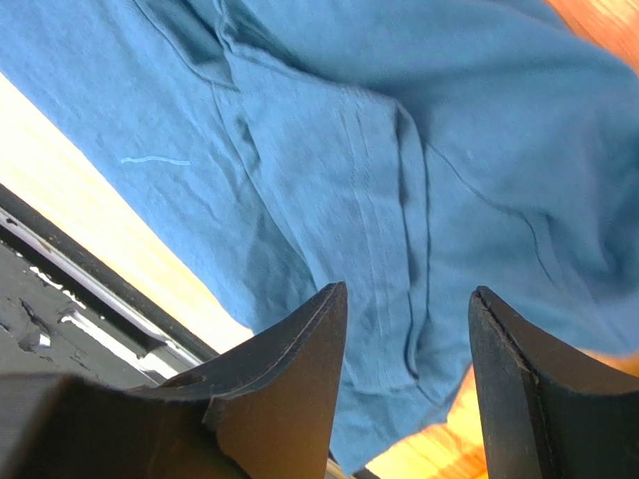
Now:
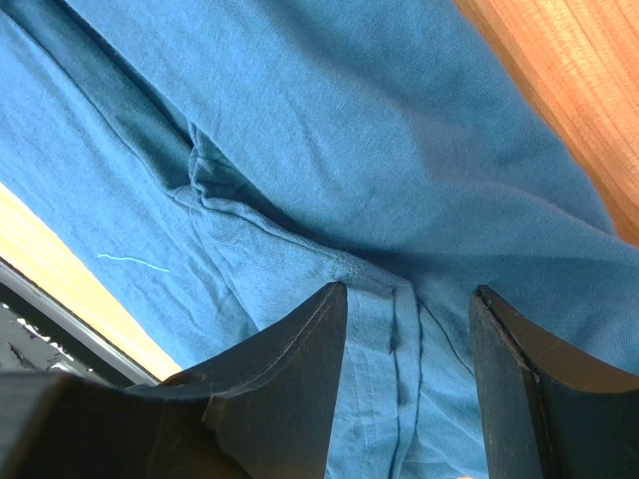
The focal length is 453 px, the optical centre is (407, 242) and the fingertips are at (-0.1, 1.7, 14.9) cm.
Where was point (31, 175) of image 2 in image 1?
[62, 81]
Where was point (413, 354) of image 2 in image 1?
[421, 206]
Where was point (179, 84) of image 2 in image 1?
out of view
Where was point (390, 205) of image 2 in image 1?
[393, 30]
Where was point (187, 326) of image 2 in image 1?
[206, 222]
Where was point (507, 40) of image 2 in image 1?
out of view
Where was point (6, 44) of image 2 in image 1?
out of view
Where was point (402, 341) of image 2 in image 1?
[409, 194]
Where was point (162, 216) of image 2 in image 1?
[186, 100]
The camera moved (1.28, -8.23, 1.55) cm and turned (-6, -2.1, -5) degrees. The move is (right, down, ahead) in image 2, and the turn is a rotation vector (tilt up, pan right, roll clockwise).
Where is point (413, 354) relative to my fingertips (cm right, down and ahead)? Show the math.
Same point in image 1: (421, 206)
Lens distortion: small
Without the rotation = (421, 206) rotated by (6, 2.1, 5) degrees = (443, 160)
Disparity in y = 160 - 354 = -194 px
Pixels from centre = 160 - 242 = -82 px
Depth = (focal length * move down - pixels from centre * move ahead) / disparity = (453 * (-8.23) - (-82) * 1.55) / (-194) = (-3728.19 - (-127.1)) / (-194) = -3601.09 / (-194) = 18.6 cm
Right of the camera = (x - centre x) * depth / focal length = (413 - 407) * 18.6 / 453 = 0.2 cm
Down from the camera = (y - centre y) * depth / focal length = (354 - 242) * 18.6 / 453 = 4.6 cm
Offset = (right, down, depth) - fingertips = (0.2, 4.6, 18.6) - (-0.1, 1.7, 14.9) = (0.3, 2.9, 3.7) cm
Would the fingertips close on that exact spot? no
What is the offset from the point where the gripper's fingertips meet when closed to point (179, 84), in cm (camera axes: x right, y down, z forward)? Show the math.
Same point in image 1: out of view, so can't triangulate
Depth by eye ≈ 13.8 cm
Right of the camera = (x - centre x) * depth / focal length = (179 - 407) * 13.8 / 453 = -6.9 cm
Down from the camera = (y - centre y) * depth / focal length = (84 - 242) * 13.8 / 453 = -4.8 cm
Offset = (right, down, depth) - fingertips = (-6.9, -4.8, 13.8) - (-0.1, 1.7, 14.9) = (-6.8, -6.5, -1.1) cm
Would the fingertips close on that exact spot? no
